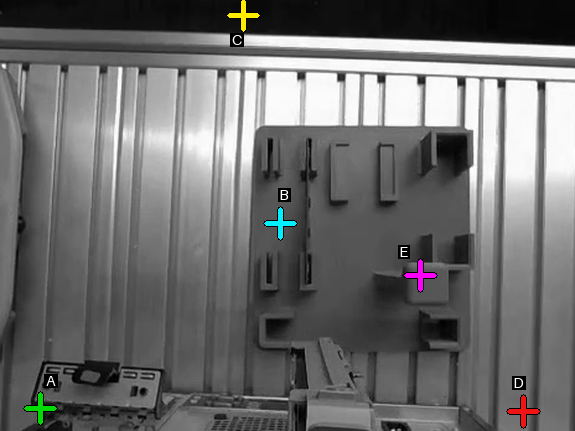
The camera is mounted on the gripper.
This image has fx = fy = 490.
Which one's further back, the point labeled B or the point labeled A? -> the point labeled B
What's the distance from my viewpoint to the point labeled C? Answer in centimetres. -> around 134 centimeters
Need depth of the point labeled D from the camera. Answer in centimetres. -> around 45 centimeters
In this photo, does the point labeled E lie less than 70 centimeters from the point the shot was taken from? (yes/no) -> yes
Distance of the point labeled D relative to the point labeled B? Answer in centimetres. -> around 30 centimeters
